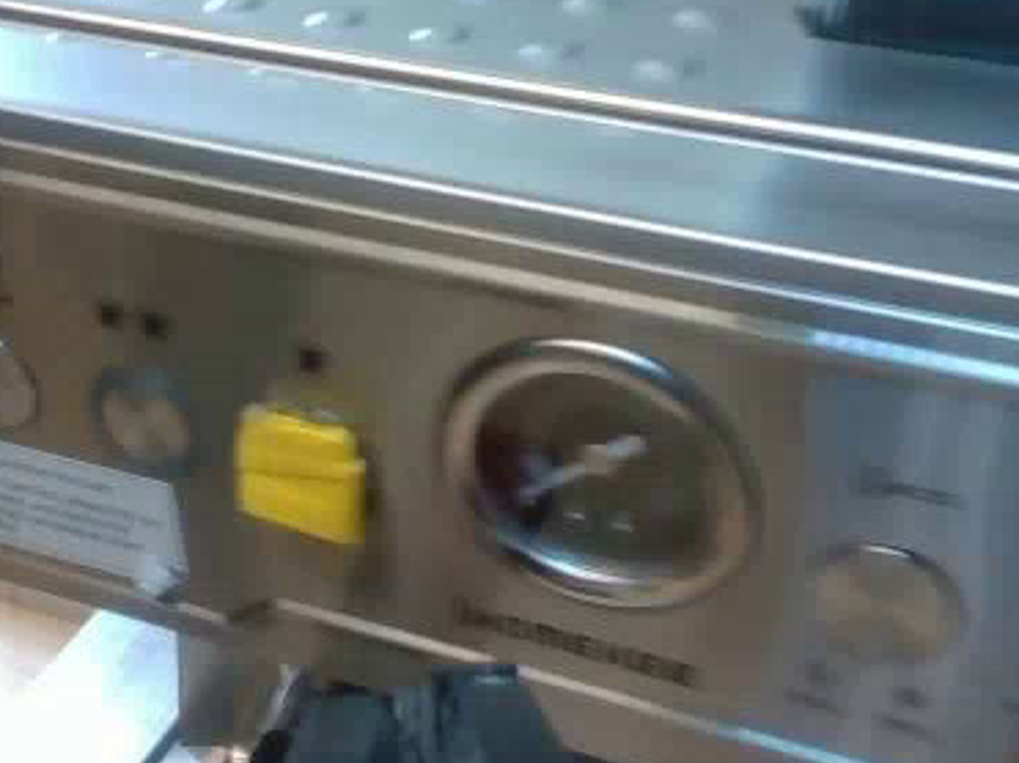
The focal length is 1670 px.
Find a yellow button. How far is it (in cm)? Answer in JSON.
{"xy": [300, 470], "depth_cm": 25.2}
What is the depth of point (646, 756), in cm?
26.5
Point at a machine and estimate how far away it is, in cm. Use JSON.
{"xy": [350, 215], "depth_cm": 22.6}
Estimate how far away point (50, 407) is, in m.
0.275
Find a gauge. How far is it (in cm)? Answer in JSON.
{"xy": [589, 456], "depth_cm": 23.8}
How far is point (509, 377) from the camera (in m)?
0.232
